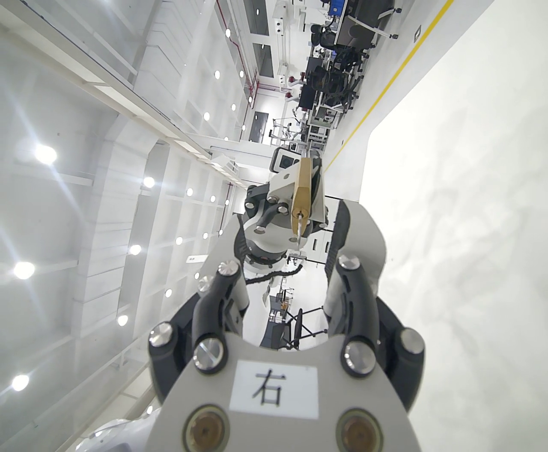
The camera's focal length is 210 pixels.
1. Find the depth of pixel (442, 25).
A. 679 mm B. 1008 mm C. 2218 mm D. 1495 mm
D
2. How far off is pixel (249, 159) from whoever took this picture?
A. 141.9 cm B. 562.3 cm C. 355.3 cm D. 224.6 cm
B
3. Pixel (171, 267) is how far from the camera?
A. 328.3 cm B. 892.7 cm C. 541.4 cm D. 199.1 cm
C
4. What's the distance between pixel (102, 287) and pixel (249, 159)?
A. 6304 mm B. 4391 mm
B
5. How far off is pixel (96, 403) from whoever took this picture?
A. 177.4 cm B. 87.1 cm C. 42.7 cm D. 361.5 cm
D
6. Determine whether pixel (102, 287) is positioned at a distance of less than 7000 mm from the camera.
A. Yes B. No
A
